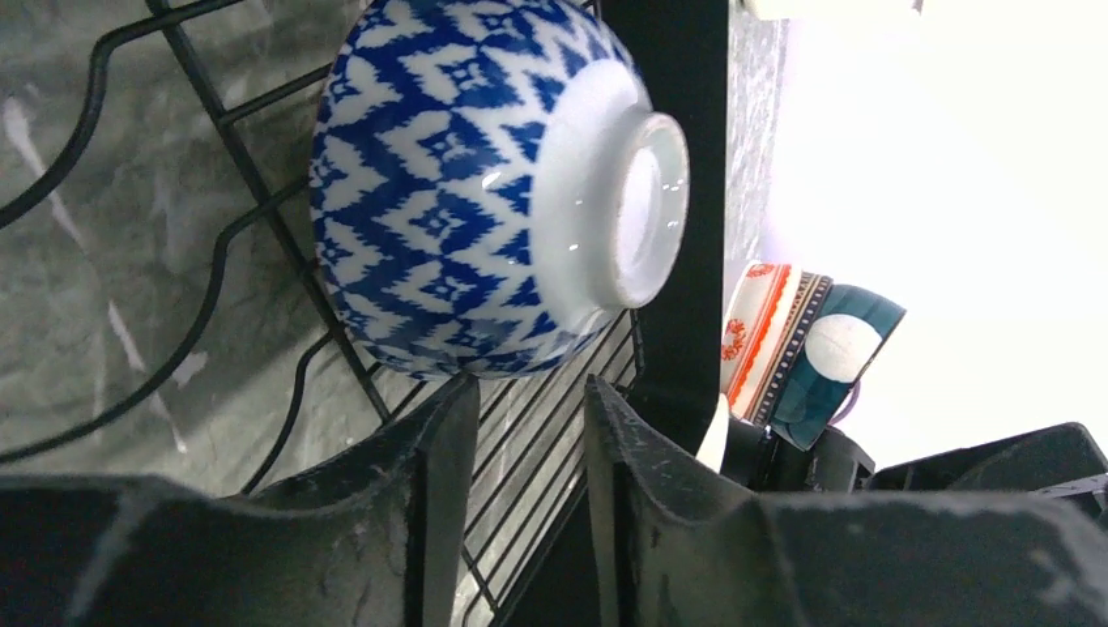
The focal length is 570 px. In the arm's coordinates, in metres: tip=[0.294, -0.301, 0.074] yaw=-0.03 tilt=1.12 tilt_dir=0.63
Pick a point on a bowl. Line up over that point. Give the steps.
Bowl: at (502, 157)
Spot straight below the gripper: (367, 338)
Gap right in the picture ≈ -0.028 m, after correcting for the viewing angle (in raw pixels, the point is right of the landing spot)
Gap up in the picture ≈ 0.058 m
Picture right, in the arm's axes = (cos(yaw), sin(yaw)) = (cos(-0.03), sin(-0.03)) = (1.000, -0.030)
Picture up, in the arm's axes = (-sin(yaw), cos(yaw)) = (0.030, 1.000)
Move = gap right * picture right + gap up * picture up = -0.028 * (1.000, -0.030) + 0.058 * (0.030, 1.000) = (-0.026, 0.059) m
Target = tip + move = (0.294, -0.301) + (-0.026, 0.059) = (0.268, -0.242) m
Distance to move = sqrt((-0.026)^2 + 0.059^2) = 0.064 m
Already lined up (within 0.02 m)? 0.064 >= 0.02, so no
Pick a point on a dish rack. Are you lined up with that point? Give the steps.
Dish rack: at (674, 35)
Spot straight below the gripper: (367, 338)
Gap right in the picture ≈ 0.102 m
Gap up in the picture ≈ 0.098 m
Picture right, in the arm's axes = (cos(yaw), sin(yaw)) = (cos(-0.03), sin(-0.03)) = (1.000, -0.030)
Picture up, in the arm's axes = (-sin(yaw), cos(yaw)) = (0.030, 1.000)
Move = gap right * picture right + gap up * picture up = 0.102 * (1.000, -0.030) + 0.098 * (0.030, 1.000) = (0.105, 0.095) m
Target = tip + move = (0.294, -0.301) + (0.105, 0.095) = (0.399, -0.206) m
Distance to move = sqrt(0.105^2 + 0.095^2) = 0.142 m
Lined up (within 0.02 m)? 0.142 >= 0.02, so no
